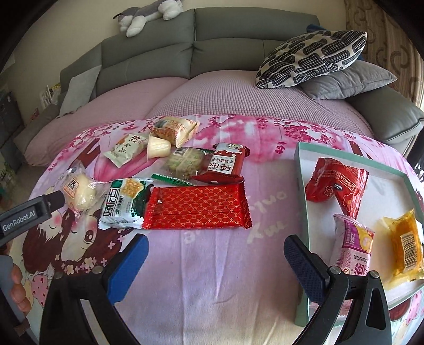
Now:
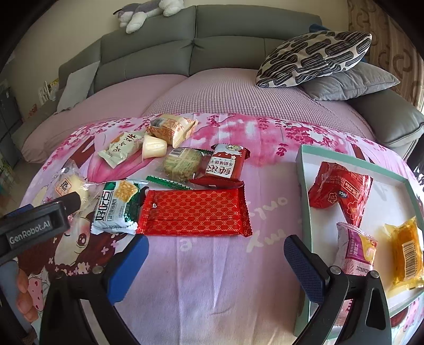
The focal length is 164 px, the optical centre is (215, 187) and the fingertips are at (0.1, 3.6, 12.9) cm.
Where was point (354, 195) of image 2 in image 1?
[350, 188]
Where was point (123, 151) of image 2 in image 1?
[128, 151]
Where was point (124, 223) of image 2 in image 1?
[131, 218]
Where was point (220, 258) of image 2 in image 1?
[222, 249]
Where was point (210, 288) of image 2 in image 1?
[212, 278]
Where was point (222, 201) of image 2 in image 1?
[224, 195]
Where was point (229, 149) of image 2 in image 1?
[229, 148]
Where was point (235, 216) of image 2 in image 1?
[236, 209]
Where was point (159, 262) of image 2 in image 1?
[164, 254]
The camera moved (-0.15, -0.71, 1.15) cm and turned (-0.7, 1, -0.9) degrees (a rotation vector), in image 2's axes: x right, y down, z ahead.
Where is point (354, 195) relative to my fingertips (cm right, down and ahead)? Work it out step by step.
Match in image 1: (350, 188)
Lens distortion: too large to triangulate
Depth ≈ 12.7 cm
Right of the camera ≈ 14.9 cm
Down from the camera ≈ 0.8 cm
Offset = (right, down, depth) - fingertips = (14.9, 0.8, 12.7) - (0.1, 3.6, 12.9) = (14.8, -2.8, -0.2) cm
Between the fingers? no
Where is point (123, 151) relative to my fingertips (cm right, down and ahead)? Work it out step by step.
Match in image 1: (128, 151)
Lens distortion: too large to triangulate
Depth ≈ 23.9 cm
Right of the camera ≈ -15.5 cm
Down from the camera ≈ -6.1 cm
Offset = (right, down, depth) - fingertips = (-15.5, -6.1, 23.9) - (0.1, 3.6, 12.9) = (-15.6, -9.7, 11.0) cm
Between the fingers? no
